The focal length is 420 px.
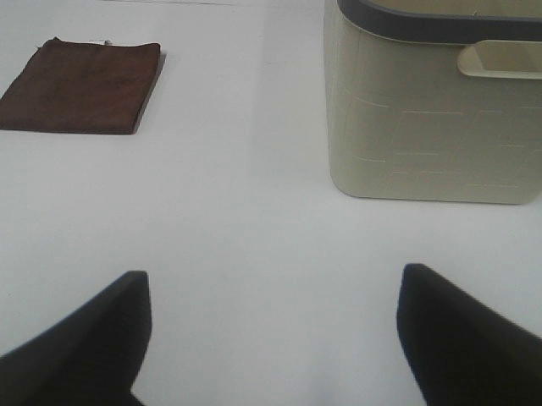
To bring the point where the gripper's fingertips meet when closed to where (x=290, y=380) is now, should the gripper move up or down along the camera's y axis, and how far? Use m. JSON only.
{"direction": "down", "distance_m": 0.119}

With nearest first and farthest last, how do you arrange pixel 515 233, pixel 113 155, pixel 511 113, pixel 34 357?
1. pixel 34 357
2. pixel 511 113
3. pixel 515 233
4. pixel 113 155

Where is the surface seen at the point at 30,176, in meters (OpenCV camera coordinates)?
(-0.257, -0.013, 0.456)

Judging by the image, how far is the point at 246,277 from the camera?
38.9 cm

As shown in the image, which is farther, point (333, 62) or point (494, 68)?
point (333, 62)

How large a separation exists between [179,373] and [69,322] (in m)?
0.28

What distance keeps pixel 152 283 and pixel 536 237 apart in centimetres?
37.2

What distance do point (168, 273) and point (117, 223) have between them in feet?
0.26

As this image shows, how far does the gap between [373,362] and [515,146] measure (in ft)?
0.71

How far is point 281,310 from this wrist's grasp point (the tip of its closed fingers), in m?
0.26

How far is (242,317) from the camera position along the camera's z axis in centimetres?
36.5

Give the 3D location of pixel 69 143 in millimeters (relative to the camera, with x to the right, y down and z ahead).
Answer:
(-230, -52, 487)

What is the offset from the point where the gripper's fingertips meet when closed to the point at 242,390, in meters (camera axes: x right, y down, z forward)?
(-0.022, 0.125, 0.209)

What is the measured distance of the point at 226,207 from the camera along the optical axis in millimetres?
437

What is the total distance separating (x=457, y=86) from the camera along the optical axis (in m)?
0.31

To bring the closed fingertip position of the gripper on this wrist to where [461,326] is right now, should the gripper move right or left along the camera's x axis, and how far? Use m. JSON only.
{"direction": "right", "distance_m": 0.038}

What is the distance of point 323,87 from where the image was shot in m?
0.56

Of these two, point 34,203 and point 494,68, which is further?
point 34,203

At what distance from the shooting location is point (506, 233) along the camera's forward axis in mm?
424

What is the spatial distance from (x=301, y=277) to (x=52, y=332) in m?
0.32

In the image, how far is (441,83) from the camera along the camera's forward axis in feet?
1.02

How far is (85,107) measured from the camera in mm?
513

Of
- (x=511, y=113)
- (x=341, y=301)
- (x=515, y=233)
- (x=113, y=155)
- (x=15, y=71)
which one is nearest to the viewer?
(x=511, y=113)

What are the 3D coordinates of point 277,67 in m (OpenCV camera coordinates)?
(0.009, -0.169, 0.590)

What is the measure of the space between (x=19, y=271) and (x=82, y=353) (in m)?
0.36

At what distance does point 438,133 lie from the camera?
14.00 inches

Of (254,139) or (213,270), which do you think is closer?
(213,270)
